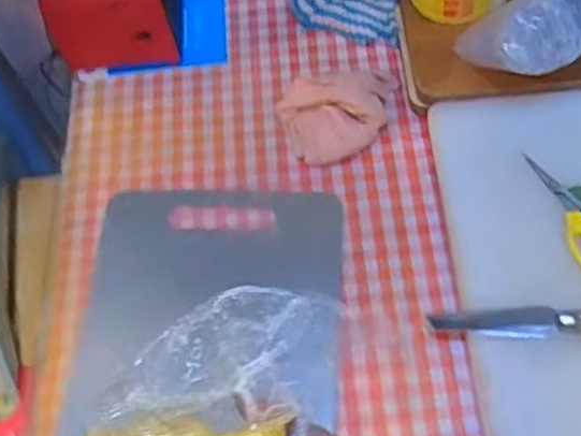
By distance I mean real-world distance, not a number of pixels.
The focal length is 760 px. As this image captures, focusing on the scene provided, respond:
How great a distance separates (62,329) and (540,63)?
51.2 centimetres

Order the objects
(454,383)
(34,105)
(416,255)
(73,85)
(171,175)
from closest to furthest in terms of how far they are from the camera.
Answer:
(454,383), (416,255), (171,175), (73,85), (34,105)

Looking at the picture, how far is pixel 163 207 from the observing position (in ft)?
2.548

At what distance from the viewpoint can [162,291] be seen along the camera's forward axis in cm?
73.2

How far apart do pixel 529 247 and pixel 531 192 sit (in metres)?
0.053

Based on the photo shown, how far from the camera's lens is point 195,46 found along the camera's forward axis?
890mm

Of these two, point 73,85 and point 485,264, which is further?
point 73,85

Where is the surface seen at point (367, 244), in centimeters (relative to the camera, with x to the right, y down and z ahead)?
(7.5, 2.5, 73.4)

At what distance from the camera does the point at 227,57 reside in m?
0.878

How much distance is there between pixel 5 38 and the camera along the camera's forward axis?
0.967 meters

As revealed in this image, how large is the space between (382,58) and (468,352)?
354mm

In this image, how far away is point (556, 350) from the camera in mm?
647

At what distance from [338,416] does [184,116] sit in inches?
14.66

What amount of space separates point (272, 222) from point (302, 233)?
0.109 ft

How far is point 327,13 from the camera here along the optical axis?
87.7 centimetres

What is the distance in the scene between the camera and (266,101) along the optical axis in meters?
0.837

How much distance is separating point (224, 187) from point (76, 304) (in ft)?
0.598

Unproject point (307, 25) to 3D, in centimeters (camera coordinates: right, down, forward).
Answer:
(2.0, -22.4, 87.8)

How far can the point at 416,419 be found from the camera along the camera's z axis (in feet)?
2.118

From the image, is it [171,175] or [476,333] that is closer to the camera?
[476,333]

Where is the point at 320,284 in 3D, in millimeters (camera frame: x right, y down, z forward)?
(29, 62, 717)

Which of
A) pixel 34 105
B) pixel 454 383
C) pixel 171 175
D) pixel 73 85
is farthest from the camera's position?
pixel 34 105

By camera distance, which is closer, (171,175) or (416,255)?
(416,255)
